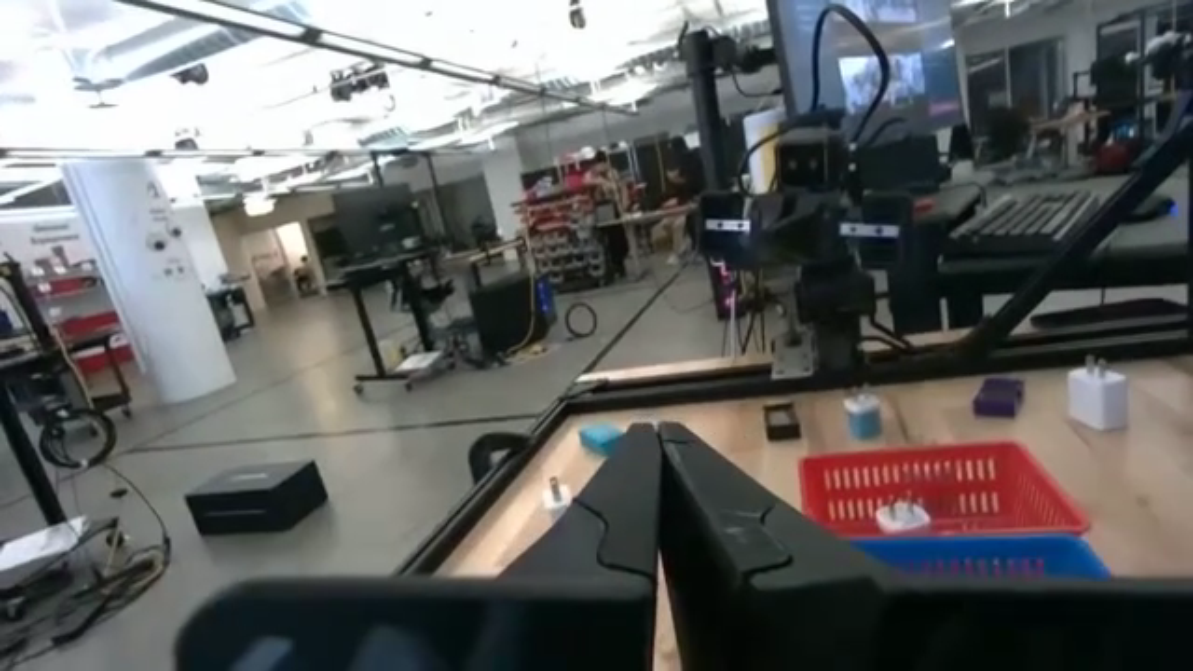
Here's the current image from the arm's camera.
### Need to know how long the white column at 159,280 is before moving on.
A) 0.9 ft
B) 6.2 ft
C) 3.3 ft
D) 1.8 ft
B) 6.2 ft

